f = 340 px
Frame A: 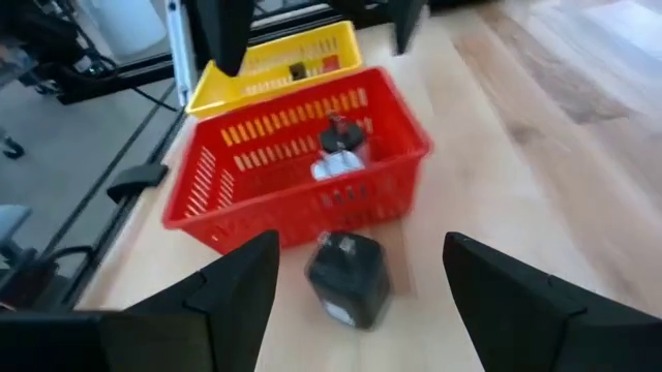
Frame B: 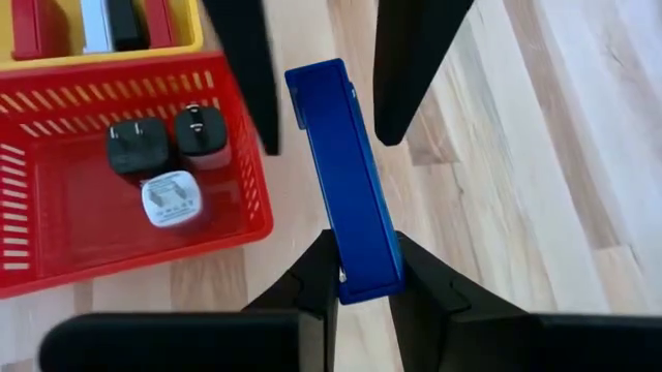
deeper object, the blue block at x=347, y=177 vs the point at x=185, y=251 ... the point at x=185, y=251
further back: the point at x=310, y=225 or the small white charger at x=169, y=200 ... the point at x=310, y=225
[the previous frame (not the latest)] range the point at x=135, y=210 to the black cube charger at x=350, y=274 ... 0.236 m
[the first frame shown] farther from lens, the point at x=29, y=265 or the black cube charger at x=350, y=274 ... the point at x=29, y=265
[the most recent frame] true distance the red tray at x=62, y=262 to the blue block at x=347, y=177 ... 0.209 m
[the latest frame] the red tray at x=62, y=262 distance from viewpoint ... 0.201 m
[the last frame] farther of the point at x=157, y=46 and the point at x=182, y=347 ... the point at x=157, y=46
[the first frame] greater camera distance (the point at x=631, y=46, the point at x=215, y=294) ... the point at x=631, y=46
